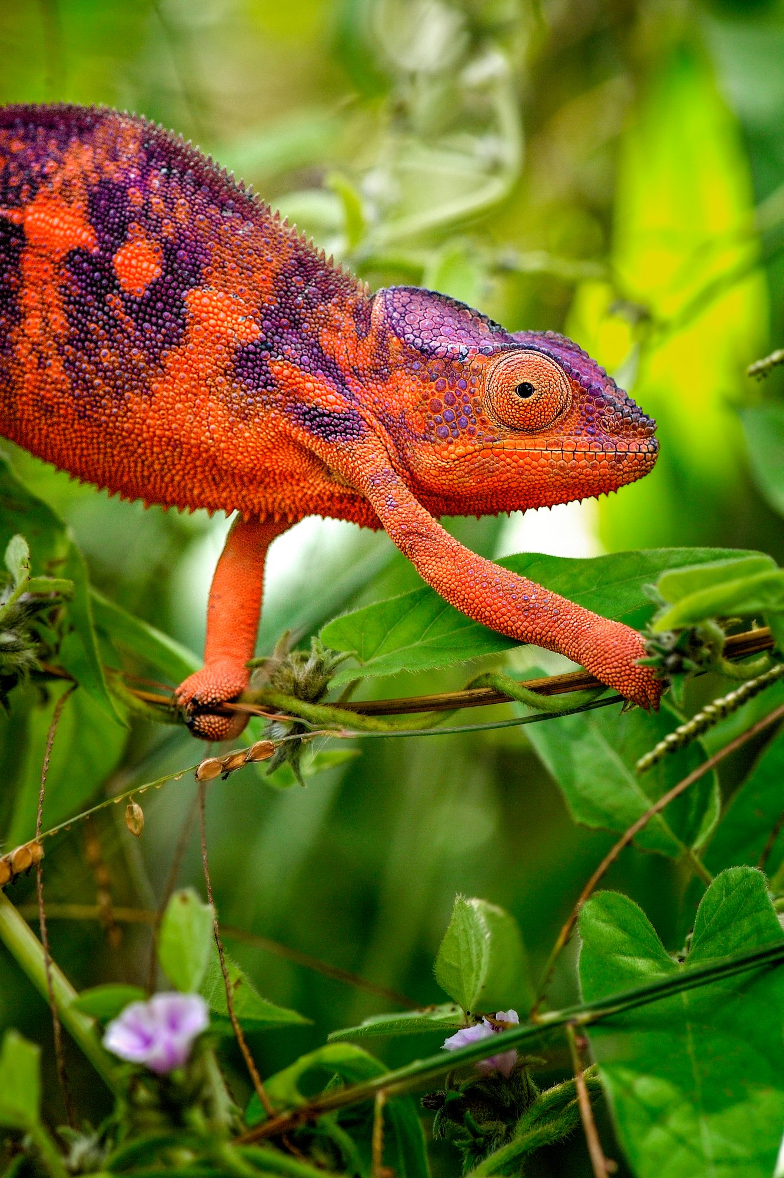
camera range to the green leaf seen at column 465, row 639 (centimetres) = 18.3
